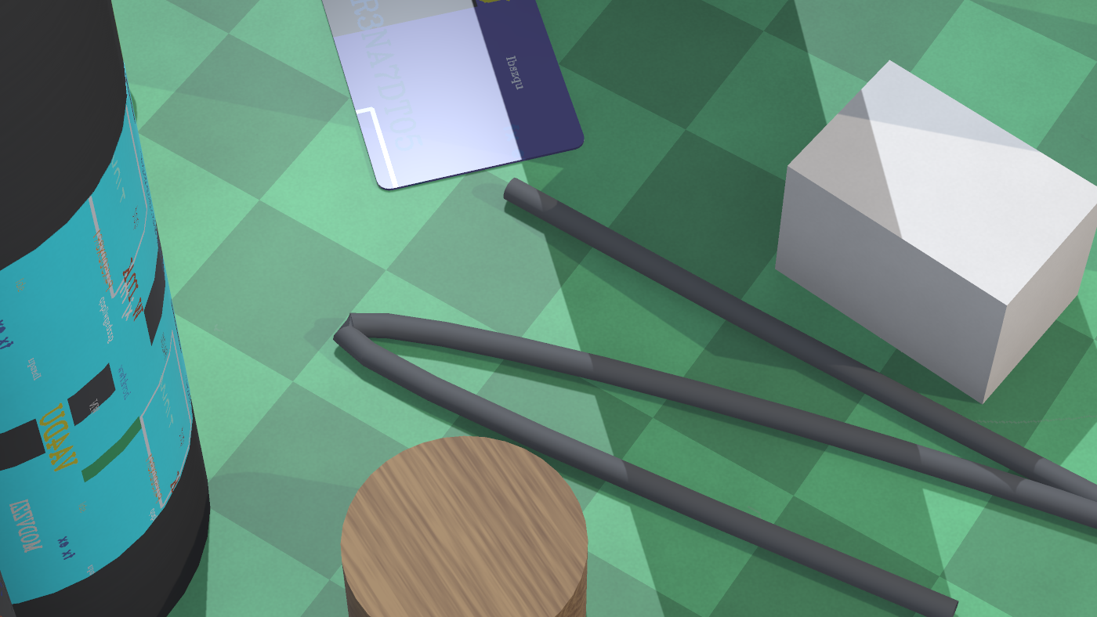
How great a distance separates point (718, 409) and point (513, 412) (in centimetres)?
4.8

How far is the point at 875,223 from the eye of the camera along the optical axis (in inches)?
25.22

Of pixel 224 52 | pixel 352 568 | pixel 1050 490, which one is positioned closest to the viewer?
pixel 352 568

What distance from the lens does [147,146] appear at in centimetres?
70.5

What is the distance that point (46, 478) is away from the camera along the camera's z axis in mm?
554

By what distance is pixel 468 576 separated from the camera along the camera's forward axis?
600 mm

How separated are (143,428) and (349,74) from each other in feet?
0.561

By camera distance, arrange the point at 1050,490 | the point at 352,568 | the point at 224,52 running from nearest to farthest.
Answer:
1. the point at 352,568
2. the point at 1050,490
3. the point at 224,52

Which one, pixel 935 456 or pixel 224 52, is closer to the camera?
pixel 935 456

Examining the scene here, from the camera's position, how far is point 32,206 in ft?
1.606

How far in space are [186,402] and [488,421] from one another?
0.082 metres

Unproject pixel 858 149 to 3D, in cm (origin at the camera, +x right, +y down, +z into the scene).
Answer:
(7.3, -3.7, 65.1)

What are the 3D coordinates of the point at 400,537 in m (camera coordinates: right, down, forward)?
(-0.032, 0.050, 0.605)

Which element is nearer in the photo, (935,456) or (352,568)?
(352,568)

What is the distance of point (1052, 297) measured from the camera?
0.660m

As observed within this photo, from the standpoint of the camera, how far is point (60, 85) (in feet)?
1.565

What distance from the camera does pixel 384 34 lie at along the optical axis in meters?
0.724

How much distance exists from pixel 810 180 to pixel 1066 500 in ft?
0.310

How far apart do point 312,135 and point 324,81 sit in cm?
1.8

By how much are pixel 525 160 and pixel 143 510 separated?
0.159m

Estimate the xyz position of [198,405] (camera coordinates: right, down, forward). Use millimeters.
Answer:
(-83, 23, 662)

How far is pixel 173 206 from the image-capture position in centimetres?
69.5
